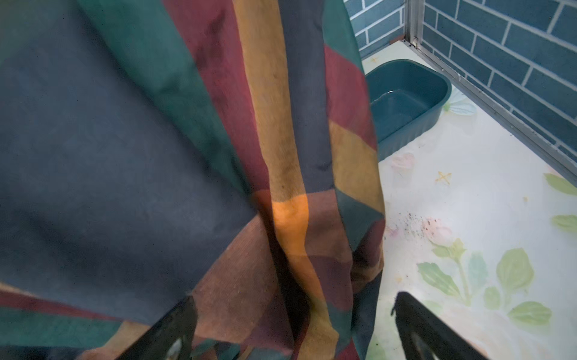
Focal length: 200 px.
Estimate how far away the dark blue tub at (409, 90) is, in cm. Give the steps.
Physical size ≈ 16.1 cm
Edges: (405, 59), (417, 136)
Size in pixels = sqrt((417 - 405)^2 + (136 - 59)^2) = 78 px
Distance from the camera = focal length * physical size / size in pixels = 200 * 16.1 / 78 = 41.3 cm
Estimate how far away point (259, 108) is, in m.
0.10
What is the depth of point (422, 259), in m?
0.30
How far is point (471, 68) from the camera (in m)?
0.44
